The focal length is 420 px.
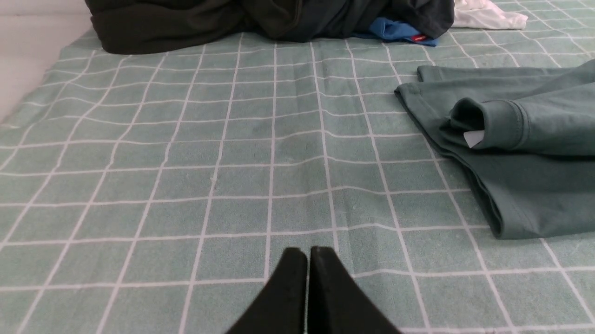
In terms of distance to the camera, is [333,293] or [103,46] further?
[103,46]

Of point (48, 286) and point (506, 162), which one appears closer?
point (48, 286)

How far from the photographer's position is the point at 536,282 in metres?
0.263

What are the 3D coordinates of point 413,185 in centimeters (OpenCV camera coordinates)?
(9.2, 1.1, 33.8)

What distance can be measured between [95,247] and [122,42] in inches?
13.88

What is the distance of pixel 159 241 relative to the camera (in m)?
0.300

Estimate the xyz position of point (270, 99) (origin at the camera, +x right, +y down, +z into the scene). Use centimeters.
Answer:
(-3.2, -8.0, 45.5)

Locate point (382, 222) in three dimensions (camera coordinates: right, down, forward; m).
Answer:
(0.060, 0.037, 0.305)

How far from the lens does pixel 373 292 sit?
260 mm

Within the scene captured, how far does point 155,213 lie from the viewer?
32.2 cm

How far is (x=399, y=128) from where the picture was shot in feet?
1.322

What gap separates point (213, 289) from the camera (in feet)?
0.875

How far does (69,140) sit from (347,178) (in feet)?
0.874

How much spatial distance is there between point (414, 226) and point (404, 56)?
0.960ft

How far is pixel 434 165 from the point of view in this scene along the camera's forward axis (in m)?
0.356

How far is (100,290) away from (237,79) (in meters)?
0.297

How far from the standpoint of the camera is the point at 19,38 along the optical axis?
0.660 m

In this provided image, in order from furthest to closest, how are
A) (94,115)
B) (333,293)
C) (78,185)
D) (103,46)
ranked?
(103,46)
(94,115)
(78,185)
(333,293)

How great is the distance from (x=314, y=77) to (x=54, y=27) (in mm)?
483

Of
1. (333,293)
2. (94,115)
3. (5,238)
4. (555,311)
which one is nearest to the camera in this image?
(333,293)

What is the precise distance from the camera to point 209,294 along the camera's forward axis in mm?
264

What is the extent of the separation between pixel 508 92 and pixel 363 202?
0.235 m

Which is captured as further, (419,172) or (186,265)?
(419,172)
